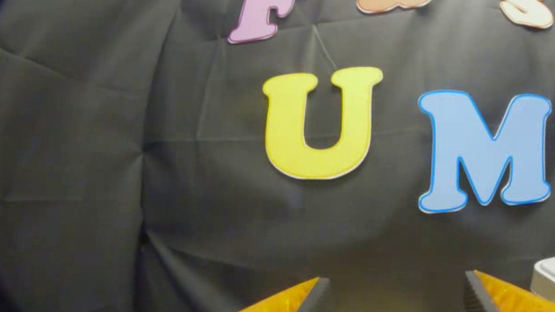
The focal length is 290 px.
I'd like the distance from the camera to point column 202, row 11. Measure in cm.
Close to 88.0 centimetres.
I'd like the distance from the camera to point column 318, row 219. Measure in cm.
Close to 65.1 centimetres.
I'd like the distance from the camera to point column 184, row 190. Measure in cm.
Close to 82.7 centimetres.
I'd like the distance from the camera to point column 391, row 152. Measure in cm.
Close to 58.4 centimetres.
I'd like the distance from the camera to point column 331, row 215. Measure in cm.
Close to 63.8 centimetres.
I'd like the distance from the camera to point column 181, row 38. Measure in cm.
Close to 89.8 centimetres.
